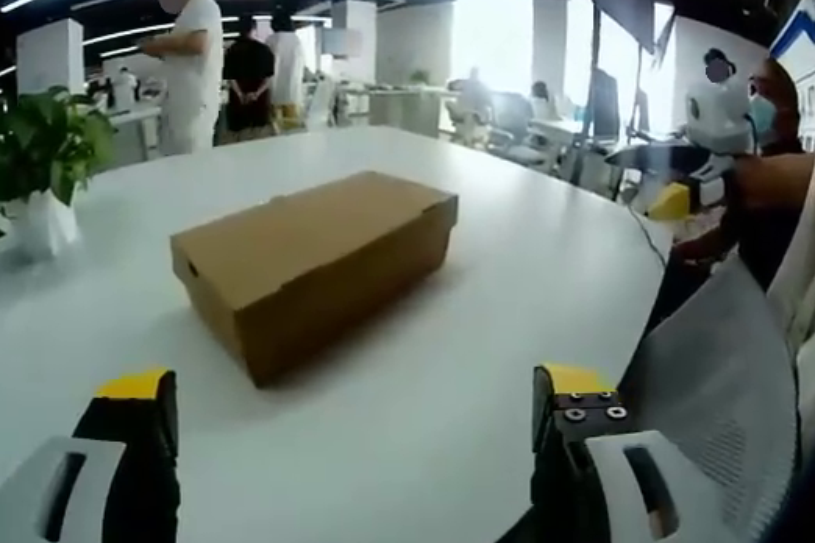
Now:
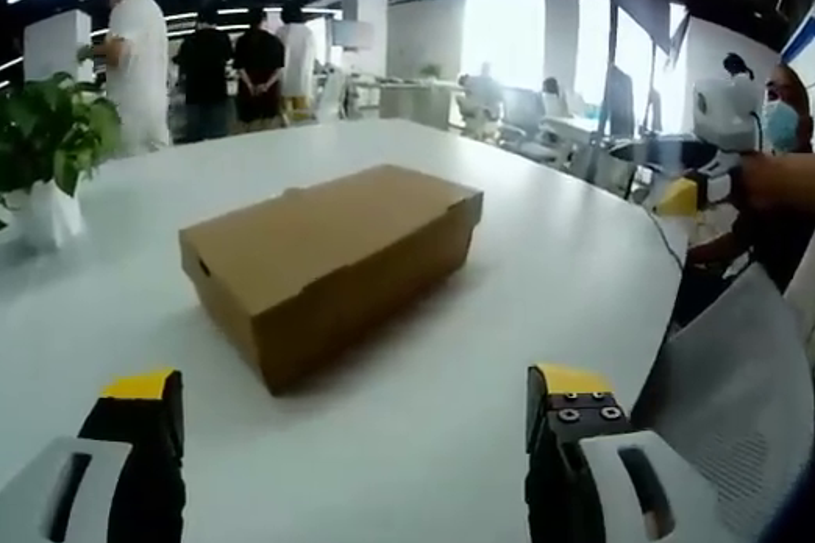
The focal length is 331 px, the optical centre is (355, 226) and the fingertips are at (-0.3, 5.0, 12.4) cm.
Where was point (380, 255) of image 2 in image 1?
[355, 255]
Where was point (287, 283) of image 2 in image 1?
[268, 281]
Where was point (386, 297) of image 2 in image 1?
[365, 294]
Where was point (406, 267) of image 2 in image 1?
[385, 266]
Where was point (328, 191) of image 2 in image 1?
[313, 197]
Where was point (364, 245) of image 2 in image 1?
[341, 247]
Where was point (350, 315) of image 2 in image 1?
[330, 309]
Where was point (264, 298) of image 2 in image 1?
[247, 296]
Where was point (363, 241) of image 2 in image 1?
[340, 242]
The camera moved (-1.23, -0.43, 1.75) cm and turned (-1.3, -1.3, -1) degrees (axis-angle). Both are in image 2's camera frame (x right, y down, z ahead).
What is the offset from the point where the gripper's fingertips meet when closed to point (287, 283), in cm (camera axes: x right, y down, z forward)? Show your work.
Match in image 1: (268, 281)
Lens distortion: too large to triangulate
Depth by eye ≈ 21.9 cm
Right of the camera = (x - centre x) × depth / focal length = (287 - 355) × 21.9 / 331 = -4.5 cm
Down from the camera = (y - centre y) × depth / focal length = (283 - 226) × 21.9 / 331 = 3.8 cm
Offset = (right, down, depth) - fingertips = (-4.5, 3.8, 21.9) - (-0.3, 5.0, 12.4) = (-4.2, -1.2, 9.5) cm
Is that point where the fingertips would close? no
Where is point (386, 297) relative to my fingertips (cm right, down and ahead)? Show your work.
Match in image 1: (365, 294)
Lens distortion: small
Without the rotation = (365, 294) rotated by (1.3, 1.3, 1) degrees = (371, 286)
Disparity in x = 371 - 386 = -15 px
Pixels from centre = 371 - 355 = 16 px
Depth = (focal length × move right - pixels from centre × move ahead) / disparity = (331 × (-1.23) - 16 × 1.75) / (-15) = (-407.13 - 28) / (-15) = -435.13 / (-15) = 29.0 cm
Right of the camera = (x - centre x) × depth / focal length = (386 - 355) × 29.0 / 331 = 2.7 cm
Down from the camera = (y - centre y) × depth / focal length = (297 - 226) × 29.0 / 331 = 6.2 cm
Offset = (right, down, depth) - fingertips = (2.7, 6.2, 29.0) - (-0.3, 5.0, 12.4) = (3.0, 1.2, 16.6) cm
Is that point where the fingertips would close? no
